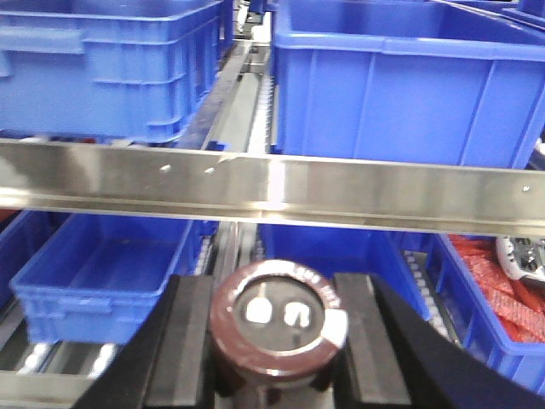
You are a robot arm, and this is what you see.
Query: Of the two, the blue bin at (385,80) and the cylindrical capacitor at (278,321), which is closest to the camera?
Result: cylindrical capacitor
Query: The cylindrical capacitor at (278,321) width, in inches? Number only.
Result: 1.1
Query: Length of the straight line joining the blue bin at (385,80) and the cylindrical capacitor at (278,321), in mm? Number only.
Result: 456
